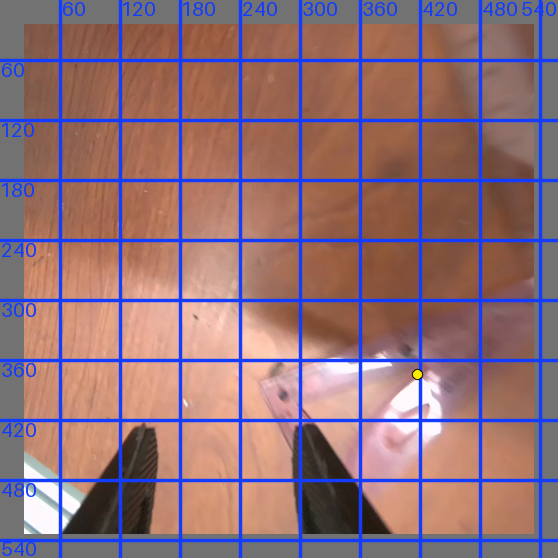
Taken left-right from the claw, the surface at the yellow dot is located 6.7 cm to the right.
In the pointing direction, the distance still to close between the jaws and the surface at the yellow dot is 3.2 cm.
